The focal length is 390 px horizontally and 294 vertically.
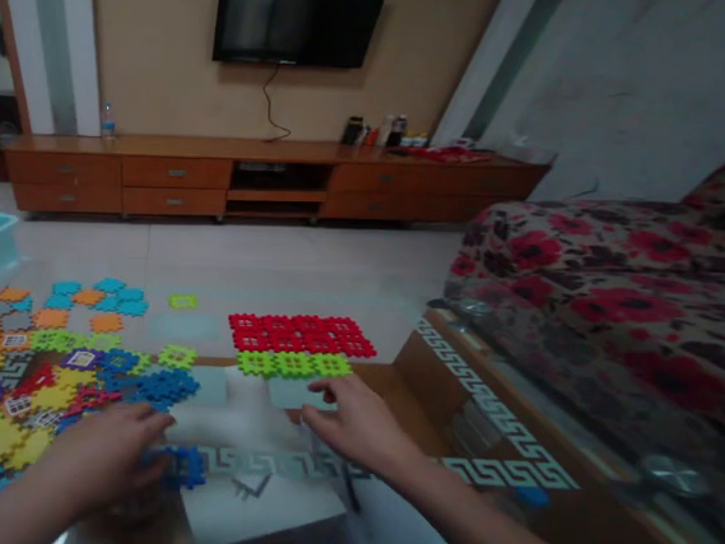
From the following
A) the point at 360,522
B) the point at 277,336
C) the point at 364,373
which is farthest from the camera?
the point at 364,373

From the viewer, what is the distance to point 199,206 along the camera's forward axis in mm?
1801

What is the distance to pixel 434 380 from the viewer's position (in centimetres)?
108.6

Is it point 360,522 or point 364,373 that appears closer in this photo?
point 360,522

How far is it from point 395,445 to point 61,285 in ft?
2.026

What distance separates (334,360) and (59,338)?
0.425 m

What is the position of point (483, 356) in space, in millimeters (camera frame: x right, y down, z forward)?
(202, 208, 933)

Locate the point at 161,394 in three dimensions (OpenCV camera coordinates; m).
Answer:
(-0.244, 0.214, 0.468)

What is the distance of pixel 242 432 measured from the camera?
68.1 centimetres

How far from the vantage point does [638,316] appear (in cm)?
115.7

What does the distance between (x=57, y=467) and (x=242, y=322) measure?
17.42 inches

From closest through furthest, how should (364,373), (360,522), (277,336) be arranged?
(277,336), (360,522), (364,373)

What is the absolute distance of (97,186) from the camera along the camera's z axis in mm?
1533

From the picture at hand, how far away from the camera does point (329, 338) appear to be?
2.274ft

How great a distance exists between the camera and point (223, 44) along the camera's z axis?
12.048 feet

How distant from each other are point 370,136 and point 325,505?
2291mm

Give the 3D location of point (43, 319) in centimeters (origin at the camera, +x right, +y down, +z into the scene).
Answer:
(-50.3, 11.2, 52.0)

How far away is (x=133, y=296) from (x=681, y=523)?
1246 millimetres

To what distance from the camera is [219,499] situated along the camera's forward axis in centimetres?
57.1

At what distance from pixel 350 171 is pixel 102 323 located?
1691mm

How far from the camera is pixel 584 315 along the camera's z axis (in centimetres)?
118.9
